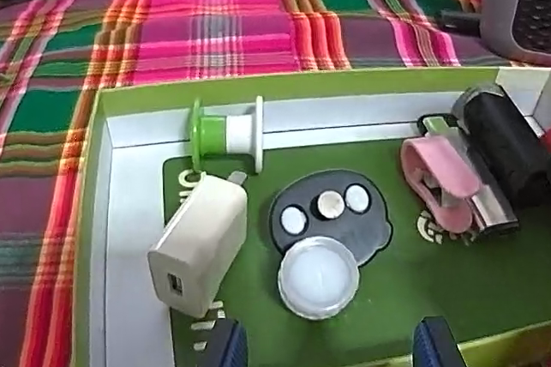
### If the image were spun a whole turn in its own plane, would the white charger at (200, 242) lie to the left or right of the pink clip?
Left

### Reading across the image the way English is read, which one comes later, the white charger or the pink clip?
The pink clip

